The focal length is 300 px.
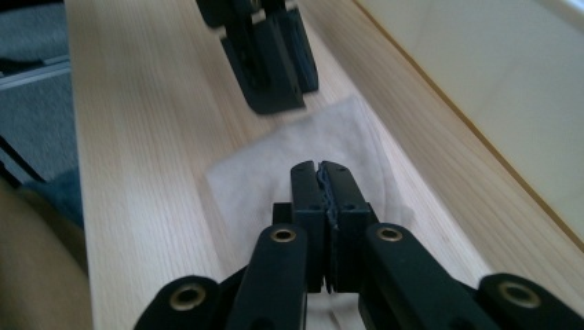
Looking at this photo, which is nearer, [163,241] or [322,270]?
[322,270]

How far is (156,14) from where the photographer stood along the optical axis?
0.753 feet

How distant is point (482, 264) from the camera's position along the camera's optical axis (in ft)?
0.449

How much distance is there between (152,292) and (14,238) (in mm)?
92

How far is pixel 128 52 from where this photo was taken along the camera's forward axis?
208 mm

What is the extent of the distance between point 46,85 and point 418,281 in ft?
4.454

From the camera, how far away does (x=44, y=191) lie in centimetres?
23.2

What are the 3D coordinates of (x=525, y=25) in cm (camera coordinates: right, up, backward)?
(9.4, 5.6, -12.0)

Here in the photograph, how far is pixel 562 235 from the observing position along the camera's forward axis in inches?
5.64

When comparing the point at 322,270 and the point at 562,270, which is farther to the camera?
the point at 562,270

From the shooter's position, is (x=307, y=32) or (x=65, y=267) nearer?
(x=65, y=267)

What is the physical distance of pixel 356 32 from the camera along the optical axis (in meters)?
0.218

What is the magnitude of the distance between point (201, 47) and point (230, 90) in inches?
1.88

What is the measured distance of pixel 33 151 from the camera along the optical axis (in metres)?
0.907

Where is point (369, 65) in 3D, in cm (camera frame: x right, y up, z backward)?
(5.3, 6.7, -20.1)

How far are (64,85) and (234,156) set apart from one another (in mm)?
1191

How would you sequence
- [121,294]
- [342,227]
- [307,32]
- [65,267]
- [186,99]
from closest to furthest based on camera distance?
[342,227] < [121,294] < [65,267] < [186,99] < [307,32]

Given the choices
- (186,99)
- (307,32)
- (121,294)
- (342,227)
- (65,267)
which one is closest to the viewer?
(342,227)

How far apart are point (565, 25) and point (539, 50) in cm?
1.2

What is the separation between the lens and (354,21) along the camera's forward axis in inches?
8.82

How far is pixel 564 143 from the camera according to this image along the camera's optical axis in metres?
0.126

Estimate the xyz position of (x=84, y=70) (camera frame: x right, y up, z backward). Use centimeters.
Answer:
(-13.9, 6.3, -20.0)

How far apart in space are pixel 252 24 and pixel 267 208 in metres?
0.083
